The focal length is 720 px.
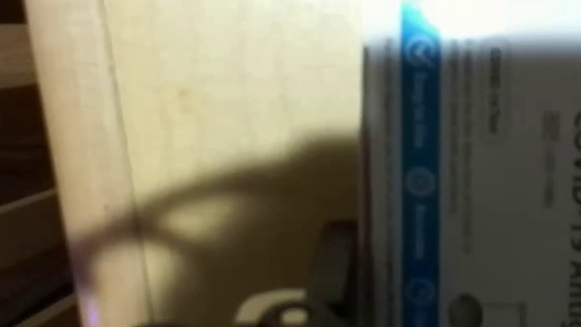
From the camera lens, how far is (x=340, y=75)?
0.550 ft

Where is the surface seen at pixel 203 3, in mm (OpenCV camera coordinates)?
(-19, -37, 172)

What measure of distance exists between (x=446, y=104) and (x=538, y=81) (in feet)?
0.067

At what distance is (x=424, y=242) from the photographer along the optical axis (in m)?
0.160

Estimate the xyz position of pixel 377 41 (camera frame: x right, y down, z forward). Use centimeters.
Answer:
(1.9, -2.7, 15.7)

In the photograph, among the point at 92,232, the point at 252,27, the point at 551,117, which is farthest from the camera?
the point at 92,232

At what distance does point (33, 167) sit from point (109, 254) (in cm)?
14.9

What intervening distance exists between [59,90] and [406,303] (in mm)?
98

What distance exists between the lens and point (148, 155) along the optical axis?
7.19 inches

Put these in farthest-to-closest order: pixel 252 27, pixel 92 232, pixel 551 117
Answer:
pixel 92 232
pixel 252 27
pixel 551 117

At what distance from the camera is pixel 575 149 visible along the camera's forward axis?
14.9 cm

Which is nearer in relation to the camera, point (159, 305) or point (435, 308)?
point (435, 308)

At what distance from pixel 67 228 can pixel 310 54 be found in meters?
0.077

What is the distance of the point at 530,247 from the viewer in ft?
0.507

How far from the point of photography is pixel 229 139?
0.177m

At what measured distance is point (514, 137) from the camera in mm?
152

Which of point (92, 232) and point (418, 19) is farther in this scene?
point (92, 232)

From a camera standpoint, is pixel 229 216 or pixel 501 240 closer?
pixel 501 240

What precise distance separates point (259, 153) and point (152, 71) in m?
0.031

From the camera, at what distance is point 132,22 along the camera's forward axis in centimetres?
17.7

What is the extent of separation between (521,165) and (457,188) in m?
0.015

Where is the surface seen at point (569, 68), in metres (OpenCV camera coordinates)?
(0.060, -0.021, 0.147)

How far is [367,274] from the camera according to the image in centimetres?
16.4
